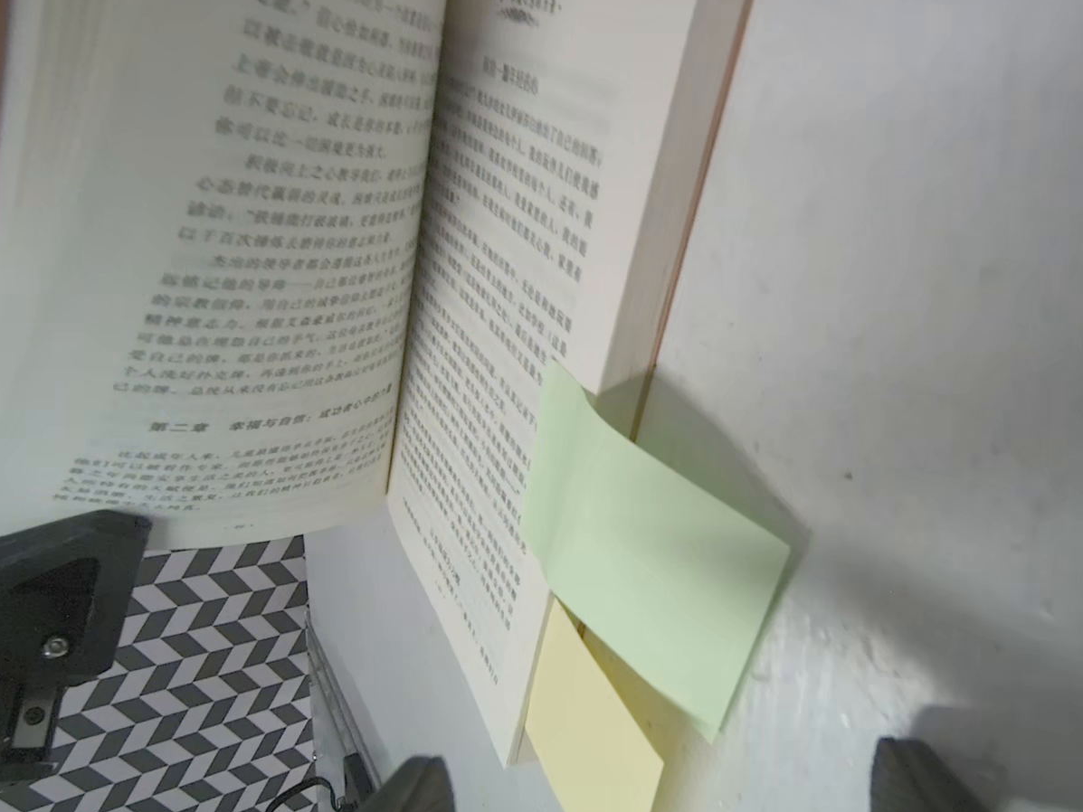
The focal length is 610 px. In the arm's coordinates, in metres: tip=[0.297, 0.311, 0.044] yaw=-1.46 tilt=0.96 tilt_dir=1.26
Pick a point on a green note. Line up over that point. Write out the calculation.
Green note: at (647, 554)
Spot straight below the gripper: (755, 689)
Offset right in the image ≈ -0.028 m
Offset up in the image ≈ 0.017 m
Image right, in the arm's axes = (cos(yaw), sin(yaw)) = (cos(-1.46), sin(-1.46)) = (0.111, -0.994)
Image up, in the arm's axes = (-sin(yaw), cos(yaw)) = (0.994, 0.111)
Move = offset right × image right + offset up × image up = -0.028 × (0.111, -0.994) + 0.017 × (0.994, 0.111) = (0.014, 0.030) m
New position = tip + move = (0.297, 0.311) + (0.014, 0.030) = (0.311, 0.341) m
Length of the move = √(0.014² + 0.030²) = 0.033 m
Already lined up (within 0.02 m)? 0.033 ≥ 0.02, so no
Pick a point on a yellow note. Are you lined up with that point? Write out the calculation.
Yellow note: at (591, 762)
Spot straight below the gripper: (755, 689)
Offset right in the image ≈ -0.051 m
Offset up in the image ≈ -0.042 m
Image right, in the arm's axes = (cos(yaw), sin(yaw)) = (cos(-1.46), sin(-1.46)) = (0.111, -0.994)
Image up, in the arm's axes = (-sin(yaw), cos(yaw)) = (0.994, 0.111)
Move = offset right × image right + offset up × image up = -0.051 × (0.111, -0.994) + (-0.042) × (0.994, 0.111) = (-0.047, 0.046) m
New position = tip + move = (0.297, 0.311) + (-0.047, 0.046) = (0.250, 0.357) m
Length of the move = √((-0.047)² + 0.046²) = 0.066 m
Lined up (within 0.02 m)? 0.066 ≥ 0.02, so no
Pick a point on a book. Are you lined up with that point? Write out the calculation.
Book: at (233, 218)
Spot straight below the gripper: (755, 689)
Offset right in the image ≈ -0.113 m
Offset up in the image ≈ 0.089 m
Image right, in the arm's axes = (cos(yaw), sin(yaw)) = (cos(-1.46), sin(-1.46)) = (0.111, -0.994)
Image up, in the arm's axes = (-sin(yaw), cos(yaw)) = (0.994, 0.111)
Move = offset right × image right + offset up × image up = -0.113 × (0.111, -0.994) + 0.089 × (0.994, 0.111) = (0.076, 0.122) m
New position = tip + move = (0.297, 0.311) + (0.076, 0.122) = (0.373, 0.433) m
Length of the move = √(0.076² + 0.122²) = 0.144 m
Lined up (within 0.02 m)? 0.144 ≥ 0.02, so no
